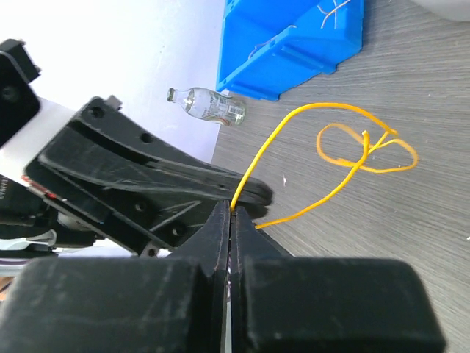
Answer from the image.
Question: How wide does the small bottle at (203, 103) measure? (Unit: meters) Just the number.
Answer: 0.063

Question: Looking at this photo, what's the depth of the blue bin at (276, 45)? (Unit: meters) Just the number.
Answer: 0.362

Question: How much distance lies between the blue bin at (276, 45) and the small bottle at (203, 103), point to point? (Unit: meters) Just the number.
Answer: 0.254

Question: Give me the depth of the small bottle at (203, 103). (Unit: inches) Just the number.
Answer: 23.1

